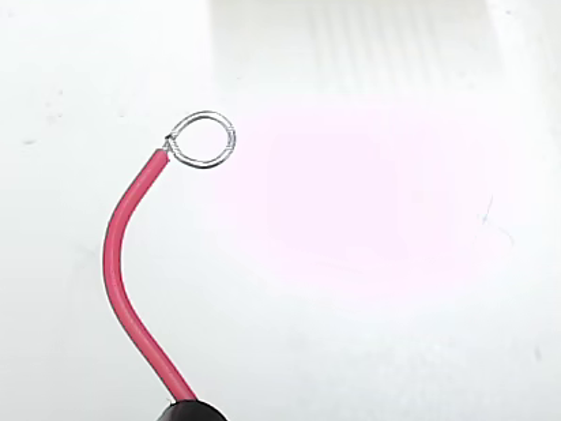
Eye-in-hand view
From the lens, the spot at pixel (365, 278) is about 25cm away.
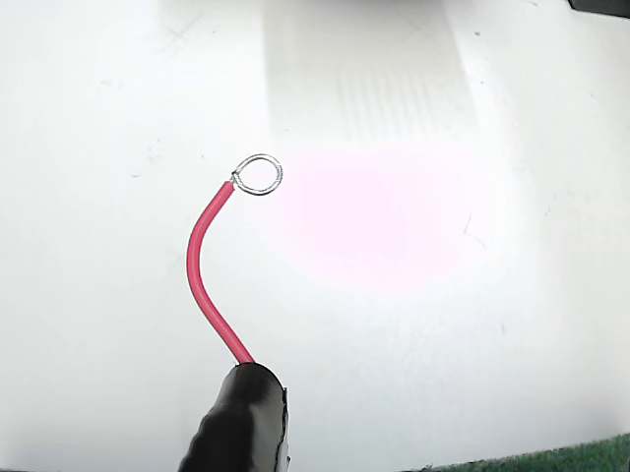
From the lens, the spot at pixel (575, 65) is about 31cm away.
